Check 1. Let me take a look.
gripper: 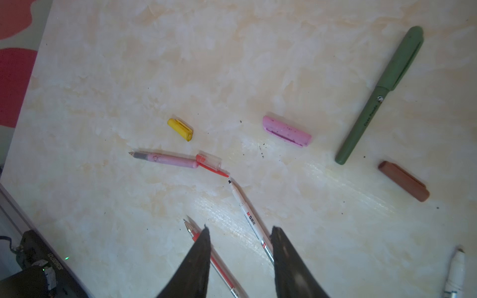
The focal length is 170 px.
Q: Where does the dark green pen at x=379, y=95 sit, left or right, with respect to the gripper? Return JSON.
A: {"value": "right"}
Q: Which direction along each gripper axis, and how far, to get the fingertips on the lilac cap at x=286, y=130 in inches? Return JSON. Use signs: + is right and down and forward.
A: {"right_in": 2.1, "down_in": -0.5, "forward_in": 4.4}
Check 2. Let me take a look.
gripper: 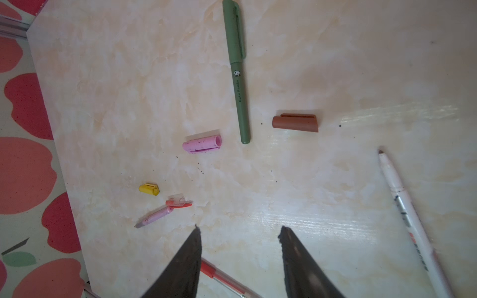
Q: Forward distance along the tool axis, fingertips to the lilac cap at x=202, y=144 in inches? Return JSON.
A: {"value_in": 4.8}
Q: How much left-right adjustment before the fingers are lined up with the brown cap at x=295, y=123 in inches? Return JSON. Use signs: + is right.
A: {"right_in": 2.1}
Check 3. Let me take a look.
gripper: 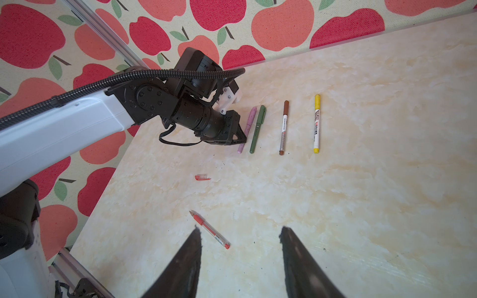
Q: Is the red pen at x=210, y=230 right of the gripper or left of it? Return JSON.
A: {"value": "left"}
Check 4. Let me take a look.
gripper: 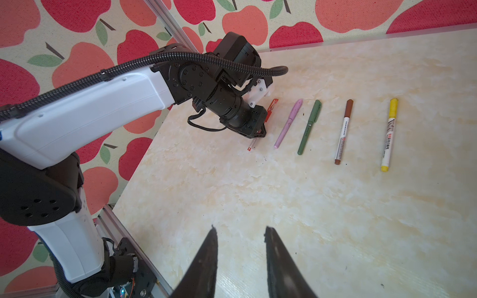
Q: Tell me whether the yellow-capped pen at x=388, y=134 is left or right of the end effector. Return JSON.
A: {"value": "right"}
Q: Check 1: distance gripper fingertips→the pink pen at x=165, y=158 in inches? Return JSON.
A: {"value_in": 7.2}
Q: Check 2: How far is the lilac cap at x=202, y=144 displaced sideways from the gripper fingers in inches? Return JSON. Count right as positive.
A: {"right_in": -1.8}
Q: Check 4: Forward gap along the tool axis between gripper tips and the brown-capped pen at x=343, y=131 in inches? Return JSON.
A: {"value_in": 10.1}
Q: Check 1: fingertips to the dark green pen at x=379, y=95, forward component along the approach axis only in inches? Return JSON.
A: {"value_in": 4.0}
